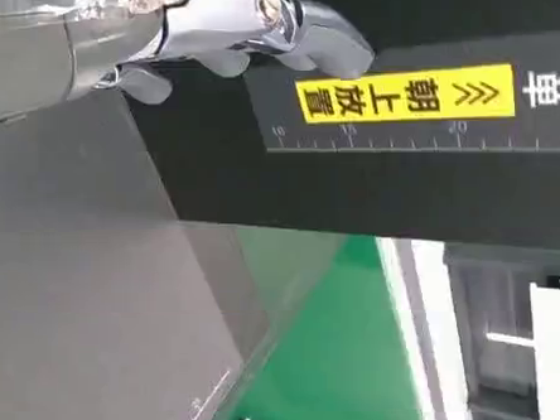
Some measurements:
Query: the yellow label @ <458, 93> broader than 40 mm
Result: no
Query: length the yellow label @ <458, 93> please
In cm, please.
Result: approx. 9.2 cm
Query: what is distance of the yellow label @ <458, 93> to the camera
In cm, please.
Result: approx. 21.5 cm
